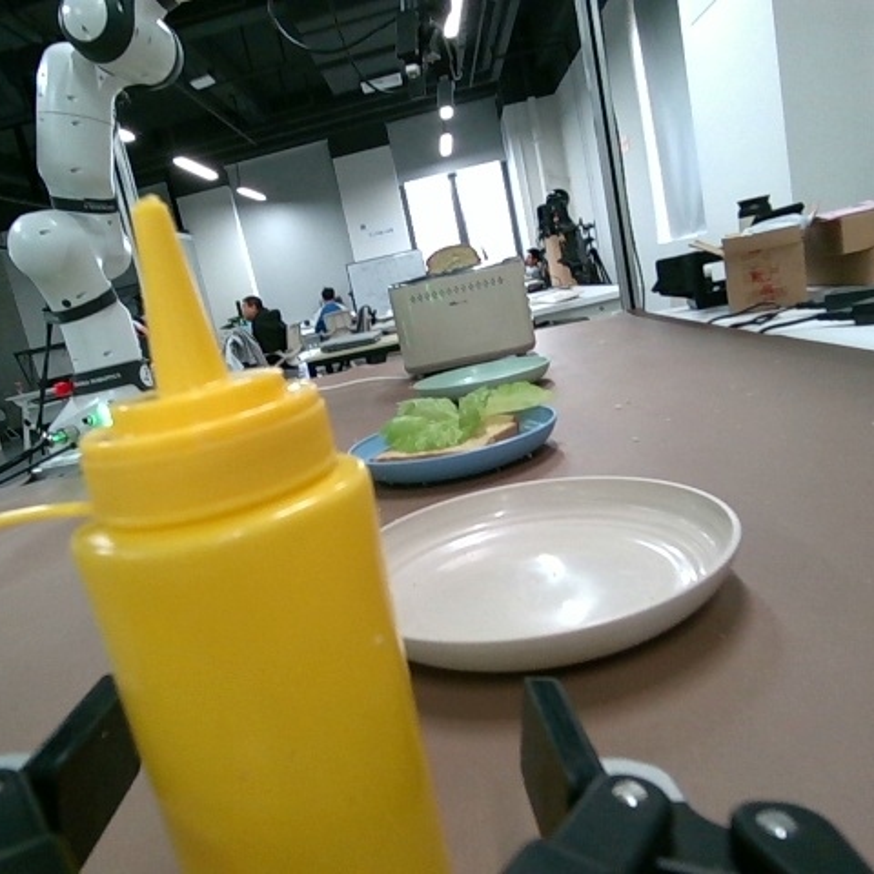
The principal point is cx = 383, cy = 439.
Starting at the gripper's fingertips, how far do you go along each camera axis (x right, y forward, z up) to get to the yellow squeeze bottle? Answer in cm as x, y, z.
-0.9, -7.4, 4.5
